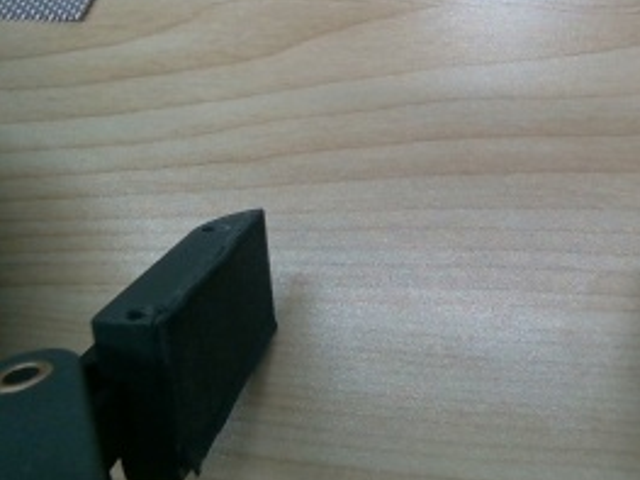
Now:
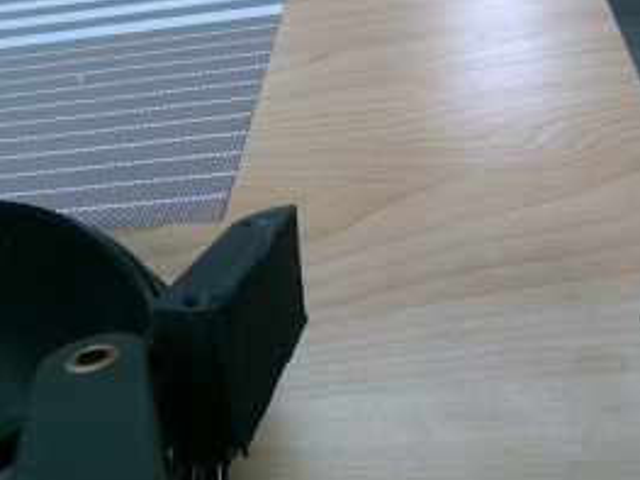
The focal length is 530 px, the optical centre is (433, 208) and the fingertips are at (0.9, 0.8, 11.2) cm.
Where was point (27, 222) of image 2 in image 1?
out of view
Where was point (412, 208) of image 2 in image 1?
[370, 39]
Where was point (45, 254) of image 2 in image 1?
out of view
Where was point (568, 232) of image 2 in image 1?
[597, 103]
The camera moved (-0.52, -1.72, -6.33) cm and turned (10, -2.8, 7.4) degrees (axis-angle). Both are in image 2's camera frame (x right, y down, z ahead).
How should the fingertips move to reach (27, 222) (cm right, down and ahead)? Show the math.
In image 1: out of view, so can't triangulate
Depth ≈ 16.7 cm
Right of the camera = (x - centre x) × depth / focal length = (27 - 433) × 16.7 / 530 = -12.8 cm
Down from the camera = (y - centre y) × depth / focal length = (222 - 208) × 16.7 / 530 = 0.4 cm
From the fingertips = (right, down, depth) - fingertips = (-12.8, 0.4, 16.7) - (0.9, 0.8, 11.2) = (-13.7, -0.4, 5.5) cm
Between the fingers? no
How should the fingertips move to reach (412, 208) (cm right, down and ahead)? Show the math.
In image 1: (370, 39)
Lens distortion: small
Corrected for the turn = (370, 39) rotated by (-10, 2.8, -7.4) degrees = (383, 144)
Parallax in y = 144 - 208 = -64 px
Pixels from centre = 144 - 208 = -64 px
Depth = (focal length × move down - pixels from centre × move ahead) / parallax = (530 × (-1.72) - (-64) × (-6.33)) / (-64) = (-911.6 - 405.12) / (-64) = -1316.72 / (-64) = 20.6 cm
Right of the camera = (x - centre x) × depth / focal length = (412 - 433) × 20.6 / 530 = -0.8 cm
Down from the camera = (y - centre y) × depth / focal length = (208 - 208) × 20.6 / 530 = 0.0 cm
From the fingertips = (right, down, depth) - fingertips = (-0.8, 0.0, 20.6) - (0.9, 0.8, 11.2) = (-1.7, -0.8, 9.4) cm
Between the fingers? no
